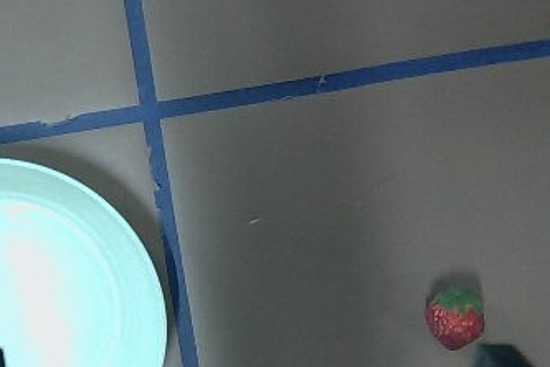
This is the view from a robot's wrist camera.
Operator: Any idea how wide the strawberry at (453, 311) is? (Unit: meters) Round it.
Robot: 0.03 m
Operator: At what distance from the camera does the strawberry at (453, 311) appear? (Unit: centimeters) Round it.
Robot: 44 cm
